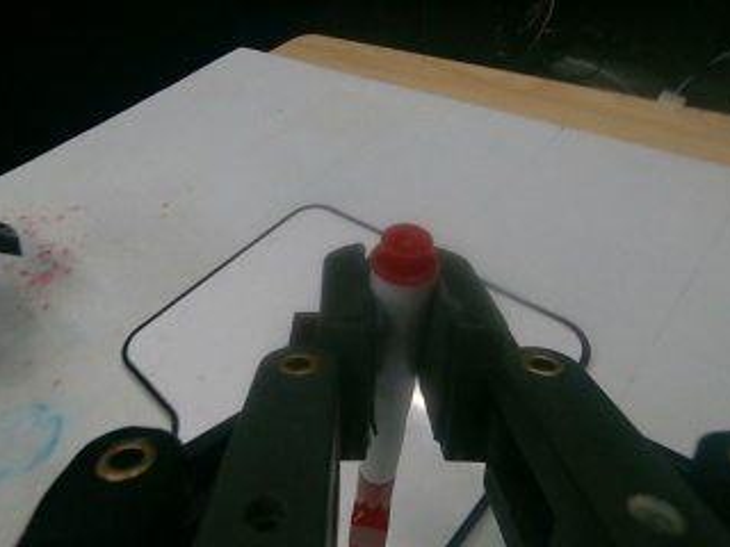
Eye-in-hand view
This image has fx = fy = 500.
Operator: Tell me how far into the scene the spot at pixel (507, 272) sits, measured from the camera.
(A) 45 in (B) 11 in (C) 91 in (D) 22 in
Robot: B
Operator: Which sits further from the lens, the red-capped marker near (398, 297) or the spot at pixel (204, 222)?
(A) the spot at pixel (204, 222) (B) the red-capped marker near (398, 297)
Robot: A
Operator: What's the length of the vector from the red-capped marker near (398, 297) to the spot at pixel (299, 388)? Measure in inches.
Robot: 1 in
Operator: How far away from the viewer does the spot at pixel (149, 347) sit?
(A) 7 in (B) 11 in
Robot: B
Operator: Need depth of the spot at pixel (537, 384) from the camera.
(A) 3 in (B) 4 in
Robot: A
